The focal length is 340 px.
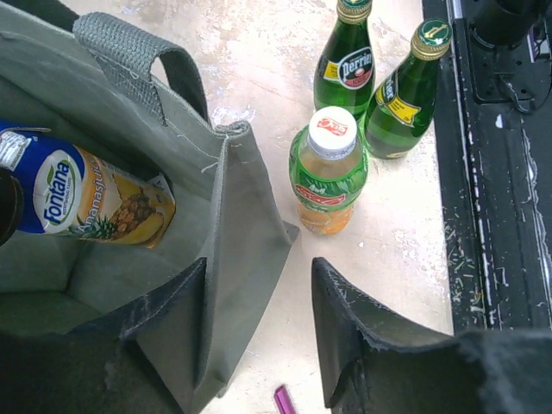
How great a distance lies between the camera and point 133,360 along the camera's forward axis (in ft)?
0.212

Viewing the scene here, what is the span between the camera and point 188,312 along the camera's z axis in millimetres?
103

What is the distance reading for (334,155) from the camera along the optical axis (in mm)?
211

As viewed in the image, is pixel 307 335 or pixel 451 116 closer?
pixel 307 335

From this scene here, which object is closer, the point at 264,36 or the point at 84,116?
the point at 84,116

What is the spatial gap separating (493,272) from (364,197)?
0.168m

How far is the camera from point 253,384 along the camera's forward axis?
0.380m

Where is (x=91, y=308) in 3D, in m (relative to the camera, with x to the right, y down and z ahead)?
(-0.230, 0.120, 0.405)

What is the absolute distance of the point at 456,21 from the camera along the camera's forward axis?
453mm

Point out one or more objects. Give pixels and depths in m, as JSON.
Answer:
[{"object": "Fontana juice bottle", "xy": [86, 203], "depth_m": 0.274}]

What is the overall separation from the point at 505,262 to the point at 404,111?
0.215m

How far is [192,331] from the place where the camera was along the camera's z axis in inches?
4.33

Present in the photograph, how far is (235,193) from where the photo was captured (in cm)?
18.4

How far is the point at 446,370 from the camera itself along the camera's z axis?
39 mm

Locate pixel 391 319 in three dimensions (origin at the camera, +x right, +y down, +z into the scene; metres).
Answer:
(0.027, 0.027, 0.081)

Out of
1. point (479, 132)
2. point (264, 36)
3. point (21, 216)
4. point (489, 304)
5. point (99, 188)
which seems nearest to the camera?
point (21, 216)

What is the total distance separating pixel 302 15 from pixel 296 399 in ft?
1.673

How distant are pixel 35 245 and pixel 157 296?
330 millimetres
